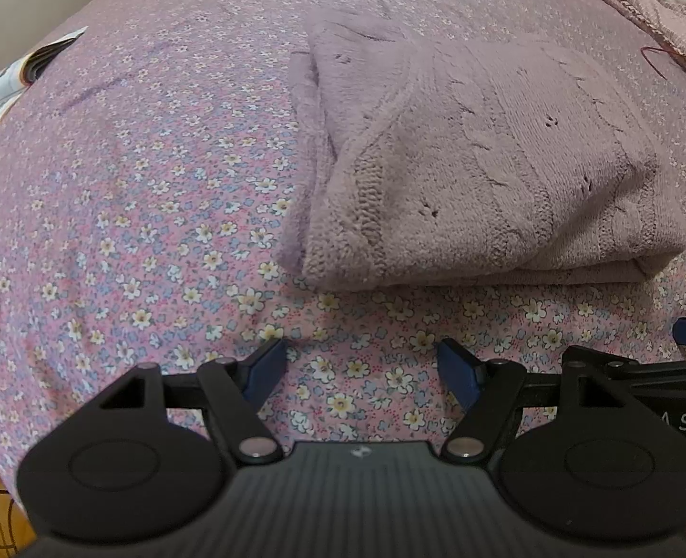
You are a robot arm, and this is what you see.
Q1. What's the distance between the spot at (200,94) and the spot at (432,272)? Give it in inches.
A1. 9.2

Q2. the camera and the spot at (432,272) less than 2.5 inches apart?
A2. No

Q3. Guess how far the spot at (127,260) is from the lens. Give it in inches.
A3. 6.7

Q4. Need depth of the spot at (493,225) from the camera. Give it in inches.
A4. 4.4

Q5. Of the spot at (258,384) and the spot at (228,301), which lies nearer to the camera?
A5. spot at (258,384)

Q6. Which is at a greater distance from the camera, the spot at (200,94) or the spot at (272,365)?
A6. spot at (200,94)

Q7. Calculate the distance from the spot at (258,384) to the spot at (127,260). Give it in inches.
A7. 4.7

